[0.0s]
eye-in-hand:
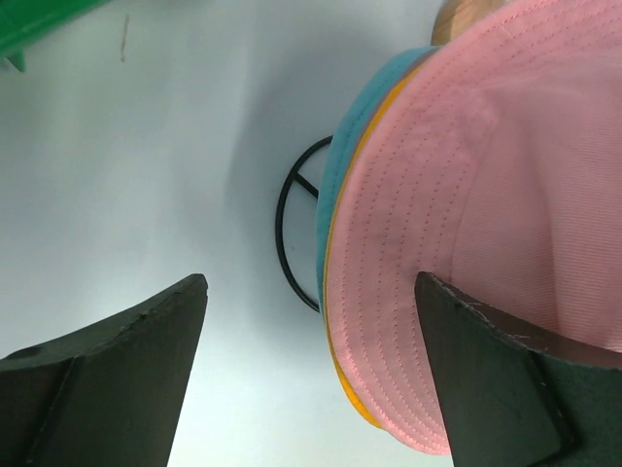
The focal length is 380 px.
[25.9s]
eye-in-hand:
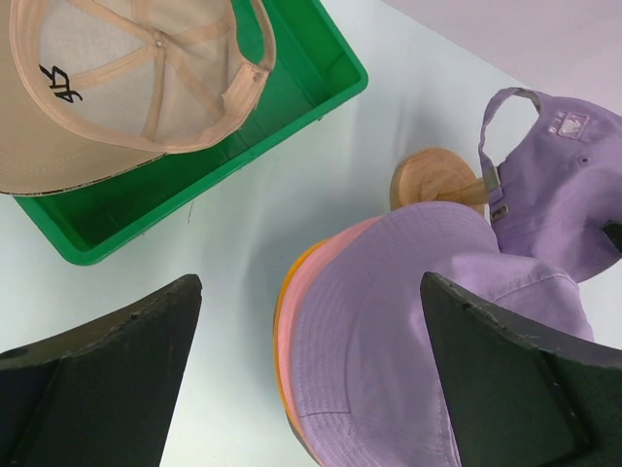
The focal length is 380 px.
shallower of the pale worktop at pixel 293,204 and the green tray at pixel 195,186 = the green tray
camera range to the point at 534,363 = 74 mm
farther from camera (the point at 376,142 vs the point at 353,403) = the point at 376,142
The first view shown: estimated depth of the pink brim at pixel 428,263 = 141 mm
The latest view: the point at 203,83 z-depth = 403 mm
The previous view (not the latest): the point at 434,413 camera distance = 149 mm
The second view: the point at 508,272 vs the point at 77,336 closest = the point at 77,336
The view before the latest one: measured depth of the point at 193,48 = 221 mm
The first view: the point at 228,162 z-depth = 237 mm
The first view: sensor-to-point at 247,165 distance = 245 mm
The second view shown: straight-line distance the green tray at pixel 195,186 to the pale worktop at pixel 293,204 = 135 mm
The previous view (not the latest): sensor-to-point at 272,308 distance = 259 mm
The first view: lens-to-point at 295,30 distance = 264 mm
